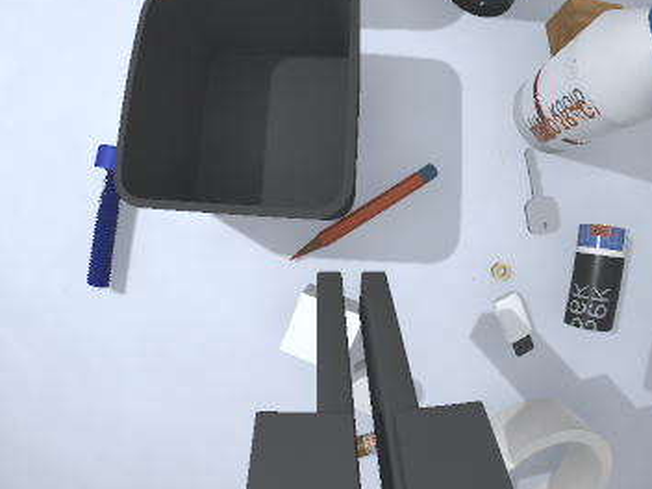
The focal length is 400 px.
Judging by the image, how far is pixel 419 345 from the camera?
0.234m

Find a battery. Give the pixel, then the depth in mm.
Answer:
[597, 276], 193 mm

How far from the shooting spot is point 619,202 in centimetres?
21.8

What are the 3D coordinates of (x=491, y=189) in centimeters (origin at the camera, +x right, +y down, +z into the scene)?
(10.0, -3.1, 22.5)

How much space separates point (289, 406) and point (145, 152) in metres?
0.173

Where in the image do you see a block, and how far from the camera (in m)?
(306, 326), 0.204 m

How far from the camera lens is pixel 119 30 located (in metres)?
0.239

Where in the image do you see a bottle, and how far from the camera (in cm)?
(617, 73), 11.7 cm

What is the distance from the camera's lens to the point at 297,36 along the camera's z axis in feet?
0.656

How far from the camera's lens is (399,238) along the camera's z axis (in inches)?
9.10

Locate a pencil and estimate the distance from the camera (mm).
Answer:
(369, 210), 223 mm

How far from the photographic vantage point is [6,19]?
24.8cm

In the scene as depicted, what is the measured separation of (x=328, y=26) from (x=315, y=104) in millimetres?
51

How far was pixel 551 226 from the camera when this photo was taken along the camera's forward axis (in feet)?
0.721

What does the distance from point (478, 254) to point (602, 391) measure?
146mm

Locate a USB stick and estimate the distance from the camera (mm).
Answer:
[514,323], 218 mm

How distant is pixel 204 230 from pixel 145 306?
0.068m

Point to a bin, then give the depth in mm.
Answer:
[245,97], 231 mm

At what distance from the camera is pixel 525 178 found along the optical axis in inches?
8.78

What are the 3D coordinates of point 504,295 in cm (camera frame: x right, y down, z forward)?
(10.7, 3.3, 22.4)
